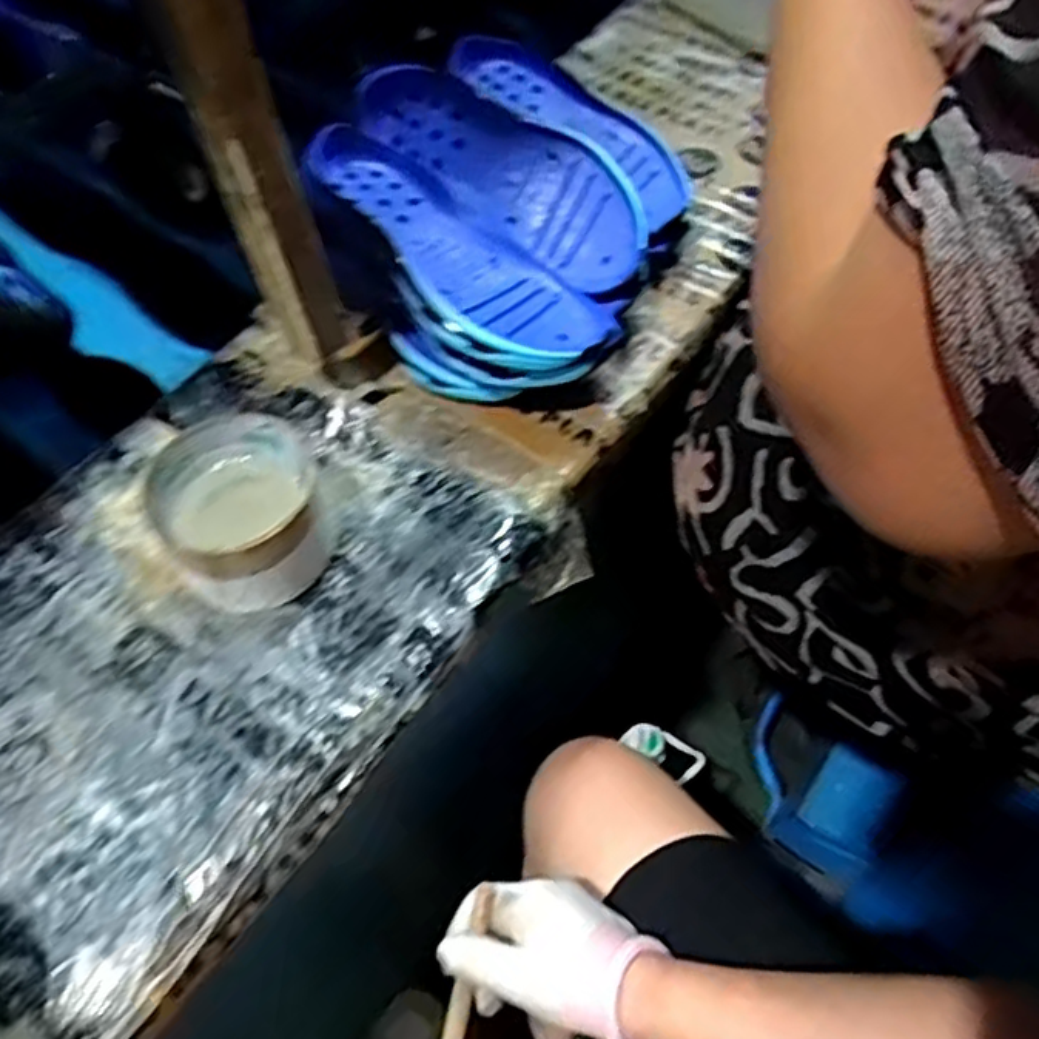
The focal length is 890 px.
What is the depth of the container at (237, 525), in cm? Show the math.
Edges: (237, 413), (237, 612)
Physical size ≈ 9.9 cm
Size in the image = 612 - 413 = 199 px
Distance from the camera = focal length * physical size / size in the image = 890 * 9.9 / 199 = 44.3 cm
